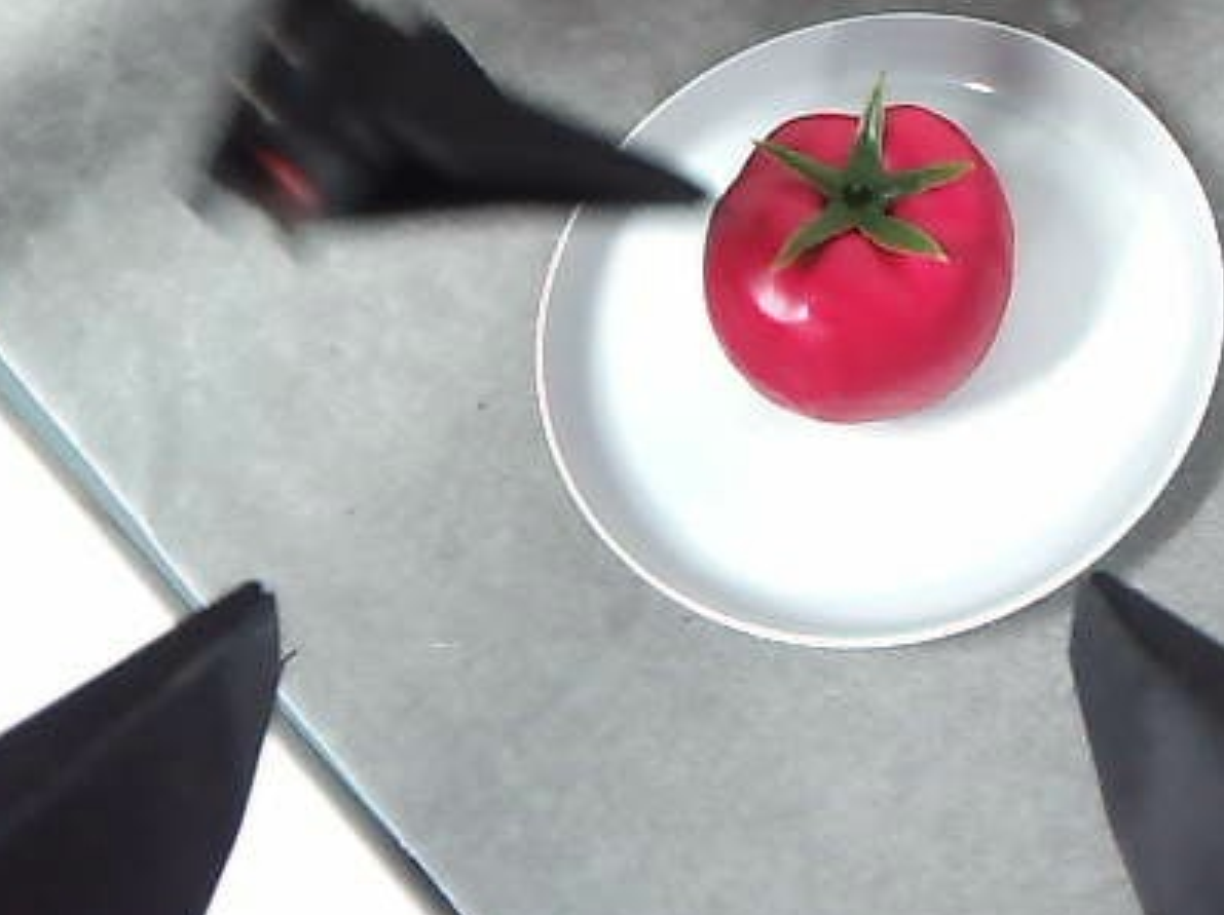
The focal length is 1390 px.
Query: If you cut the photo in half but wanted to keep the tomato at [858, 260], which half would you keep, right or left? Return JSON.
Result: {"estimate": "right"}
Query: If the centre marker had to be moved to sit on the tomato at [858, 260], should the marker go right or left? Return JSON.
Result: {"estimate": "right"}
